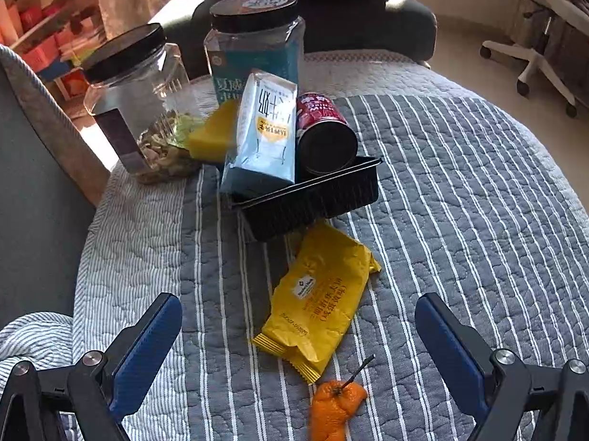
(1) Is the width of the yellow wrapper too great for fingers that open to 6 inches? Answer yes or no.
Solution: no
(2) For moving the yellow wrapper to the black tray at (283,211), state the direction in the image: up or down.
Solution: up
